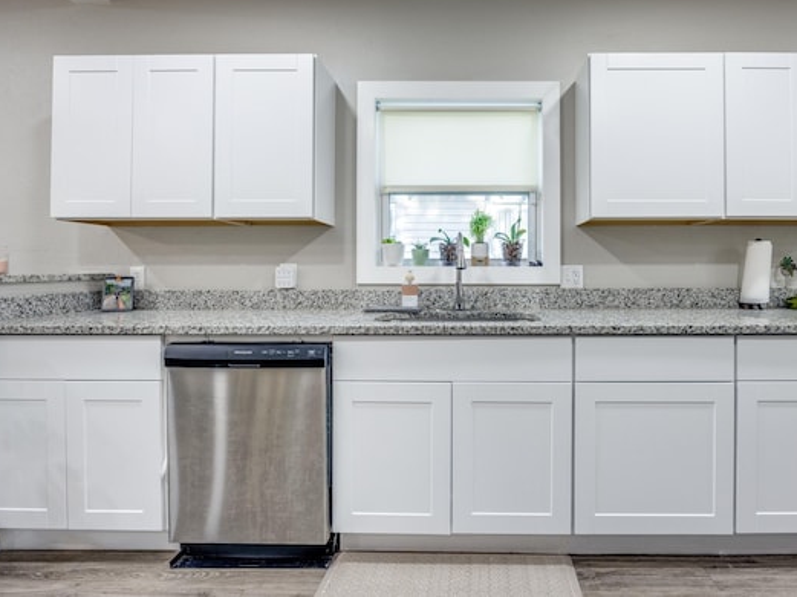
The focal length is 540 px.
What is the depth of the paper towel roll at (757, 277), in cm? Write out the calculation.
Endpoints: (759, 238), (754, 307)
Actual size ≈ 31.4 cm
Size in pixels = √((759 − 754)² + (307 − 238)²) = 69 px
Distance from the camera = focal length × actual size / size in pixels = 540 × 31.4 / 69 = 245.7 cm
